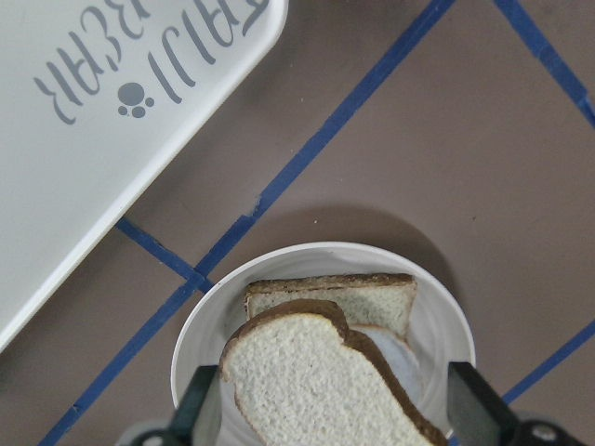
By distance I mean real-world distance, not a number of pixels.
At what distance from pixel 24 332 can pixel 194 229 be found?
0.459 feet

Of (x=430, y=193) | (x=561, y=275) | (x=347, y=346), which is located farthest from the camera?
(x=561, y=275)

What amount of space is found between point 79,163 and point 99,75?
5.2 cm

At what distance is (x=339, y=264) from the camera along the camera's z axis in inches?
10.35

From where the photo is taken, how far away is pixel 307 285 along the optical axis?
0.269 meters

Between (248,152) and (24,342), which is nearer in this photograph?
(248,152)

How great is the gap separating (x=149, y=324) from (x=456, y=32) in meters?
0.263

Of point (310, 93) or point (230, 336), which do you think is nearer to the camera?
point (310, 93)

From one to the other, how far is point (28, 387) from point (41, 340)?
42 millimetres

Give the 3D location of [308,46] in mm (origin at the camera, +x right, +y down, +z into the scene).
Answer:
(5, -98, 241)

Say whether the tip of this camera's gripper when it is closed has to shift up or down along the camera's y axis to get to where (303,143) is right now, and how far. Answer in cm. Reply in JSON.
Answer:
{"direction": "up", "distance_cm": 10.5}

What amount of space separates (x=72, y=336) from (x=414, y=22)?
0.962 ft

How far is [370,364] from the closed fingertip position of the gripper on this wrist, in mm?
95

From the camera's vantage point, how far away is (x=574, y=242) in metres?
0.284

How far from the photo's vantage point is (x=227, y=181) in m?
0.264

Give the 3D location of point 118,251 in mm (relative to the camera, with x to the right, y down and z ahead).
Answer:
(-115, 18, 276)

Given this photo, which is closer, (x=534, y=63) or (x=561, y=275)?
(x=534, y=63)

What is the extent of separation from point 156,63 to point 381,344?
8.45 inches

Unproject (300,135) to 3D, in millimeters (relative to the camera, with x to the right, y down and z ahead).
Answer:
(1, -52, 256)

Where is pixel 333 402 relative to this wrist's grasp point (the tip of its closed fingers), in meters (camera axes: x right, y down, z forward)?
(0.009, 0.052, 0.105)

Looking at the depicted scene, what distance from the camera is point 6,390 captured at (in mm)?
305

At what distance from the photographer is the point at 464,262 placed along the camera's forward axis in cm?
28.7

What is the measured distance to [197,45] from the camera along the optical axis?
23.7cm

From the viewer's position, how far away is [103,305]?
287mm

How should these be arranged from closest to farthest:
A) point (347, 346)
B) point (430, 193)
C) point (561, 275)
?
point (347, 346)
point (430, 193)
point (561, 275)

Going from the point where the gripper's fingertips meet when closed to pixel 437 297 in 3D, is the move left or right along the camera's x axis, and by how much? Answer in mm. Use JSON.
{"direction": "right", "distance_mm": 75}

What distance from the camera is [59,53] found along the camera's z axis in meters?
0.236
